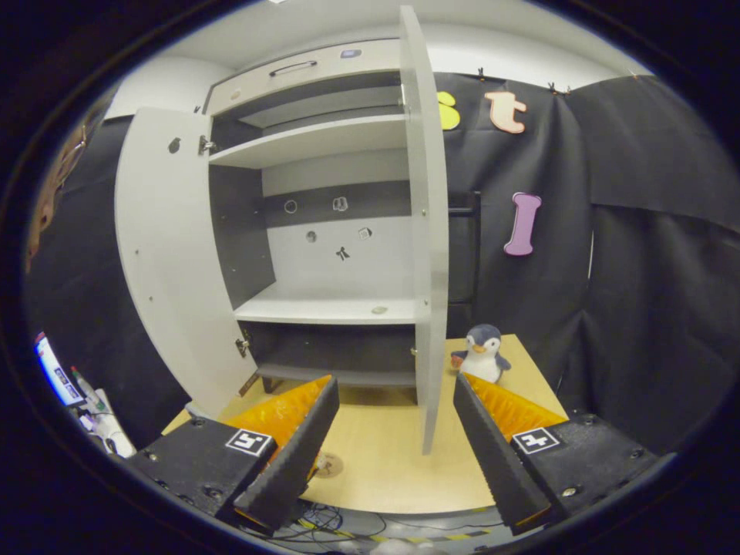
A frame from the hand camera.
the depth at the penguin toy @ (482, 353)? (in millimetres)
633 millimetres, roughly.
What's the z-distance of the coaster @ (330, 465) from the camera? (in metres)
Its depth is about 0.415 metres.
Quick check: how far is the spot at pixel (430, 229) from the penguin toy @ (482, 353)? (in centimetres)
Somewhere around 59.7 centimetres.
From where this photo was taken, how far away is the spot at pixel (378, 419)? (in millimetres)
572 millimetres, roughly.
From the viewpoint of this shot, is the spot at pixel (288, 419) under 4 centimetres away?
nope
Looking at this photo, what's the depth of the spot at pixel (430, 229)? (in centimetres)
Roughly 19.5 centimetres.
